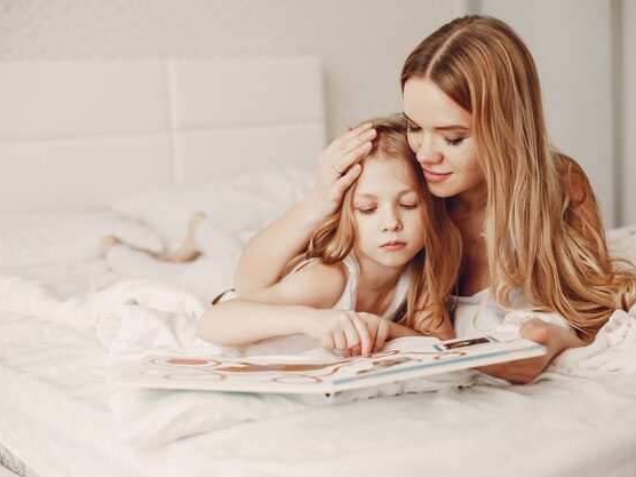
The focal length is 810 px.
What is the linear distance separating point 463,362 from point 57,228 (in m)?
1.73

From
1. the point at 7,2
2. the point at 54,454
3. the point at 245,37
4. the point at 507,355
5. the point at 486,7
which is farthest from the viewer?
the point at 486,7

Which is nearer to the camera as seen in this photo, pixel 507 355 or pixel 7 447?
pixel 507 355

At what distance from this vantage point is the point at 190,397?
106 cm

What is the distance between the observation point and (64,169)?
2.75 m

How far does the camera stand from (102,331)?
1.58 metres

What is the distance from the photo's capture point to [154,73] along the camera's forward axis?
291 centimetres

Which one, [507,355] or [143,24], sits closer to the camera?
[507,355]

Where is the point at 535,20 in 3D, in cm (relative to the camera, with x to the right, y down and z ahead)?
(98, -98, 361)

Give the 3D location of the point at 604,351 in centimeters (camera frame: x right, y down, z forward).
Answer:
(46, 18, 130)

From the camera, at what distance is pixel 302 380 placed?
102 cm

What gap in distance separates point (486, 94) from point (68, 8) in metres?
1.88

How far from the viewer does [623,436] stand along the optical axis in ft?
3.55

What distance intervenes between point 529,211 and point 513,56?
0.91ft

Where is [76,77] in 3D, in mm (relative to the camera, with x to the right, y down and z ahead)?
(-825, -550, 2743)

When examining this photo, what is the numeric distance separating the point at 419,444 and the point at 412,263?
614mm

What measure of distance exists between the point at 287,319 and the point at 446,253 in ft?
1.37

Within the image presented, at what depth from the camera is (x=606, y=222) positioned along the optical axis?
11.3ft

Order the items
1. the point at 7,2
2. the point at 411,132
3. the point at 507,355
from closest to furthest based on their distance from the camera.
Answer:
1. the point at 507,355
2. the point at 411,132
3. the point at 7,2

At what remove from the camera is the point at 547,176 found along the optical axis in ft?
4.90

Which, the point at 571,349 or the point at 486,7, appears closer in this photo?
the point at 571,349

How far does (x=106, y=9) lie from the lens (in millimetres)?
2862

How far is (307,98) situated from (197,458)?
2399mm
